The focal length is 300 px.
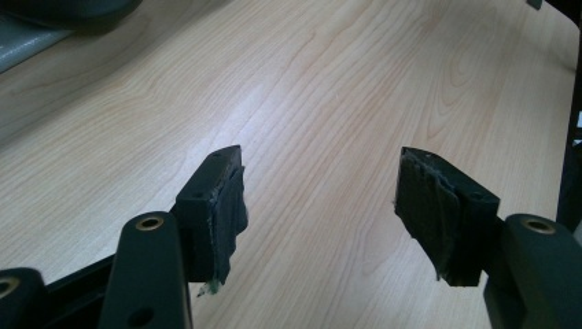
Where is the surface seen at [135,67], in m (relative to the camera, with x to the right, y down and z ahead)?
(-0.101, -0.063, 0.193)

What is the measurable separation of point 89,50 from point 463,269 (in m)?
0.23

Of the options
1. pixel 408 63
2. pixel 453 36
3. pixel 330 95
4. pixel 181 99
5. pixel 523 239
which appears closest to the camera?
pixel 523 239

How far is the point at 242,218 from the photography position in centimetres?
10.1

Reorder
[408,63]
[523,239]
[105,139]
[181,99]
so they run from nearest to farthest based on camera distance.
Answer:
[523,239]
[105,139]
[181,99]
[408,63]

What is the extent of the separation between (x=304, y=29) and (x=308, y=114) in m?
0.09

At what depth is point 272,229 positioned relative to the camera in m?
0.17

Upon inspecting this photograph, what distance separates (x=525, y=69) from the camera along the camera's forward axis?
328 millimetres

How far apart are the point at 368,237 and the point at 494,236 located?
0.12 metres

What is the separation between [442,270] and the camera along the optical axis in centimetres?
7.8

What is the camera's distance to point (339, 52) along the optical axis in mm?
253

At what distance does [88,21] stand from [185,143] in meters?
0.09

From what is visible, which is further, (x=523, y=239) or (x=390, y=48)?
(x=390, y=48)

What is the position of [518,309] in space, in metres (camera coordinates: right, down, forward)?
(0.047, 0.030, 0.061)

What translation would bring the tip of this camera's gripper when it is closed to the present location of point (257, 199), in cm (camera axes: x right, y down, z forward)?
(-3.0, 1.5, 6.8)

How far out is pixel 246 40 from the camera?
229 mm

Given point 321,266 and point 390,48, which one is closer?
point 321,266

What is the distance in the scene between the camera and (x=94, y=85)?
18.1 cm

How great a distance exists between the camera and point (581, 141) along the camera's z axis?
0.31m

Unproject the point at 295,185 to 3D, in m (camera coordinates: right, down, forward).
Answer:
(0.004, 0.014, 0.191)

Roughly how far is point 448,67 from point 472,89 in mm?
32

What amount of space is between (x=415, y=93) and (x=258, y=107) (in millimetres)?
143

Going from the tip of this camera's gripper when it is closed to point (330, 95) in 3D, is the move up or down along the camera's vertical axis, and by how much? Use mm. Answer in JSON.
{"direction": "up", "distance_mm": 60}

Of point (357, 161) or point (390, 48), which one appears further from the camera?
point (390, 48)

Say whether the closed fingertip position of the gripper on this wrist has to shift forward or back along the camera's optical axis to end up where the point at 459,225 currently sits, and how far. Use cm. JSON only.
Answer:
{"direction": "back", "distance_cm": 4.0}

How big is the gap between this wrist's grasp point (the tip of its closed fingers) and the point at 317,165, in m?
0.09

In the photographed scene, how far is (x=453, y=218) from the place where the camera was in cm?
7.4
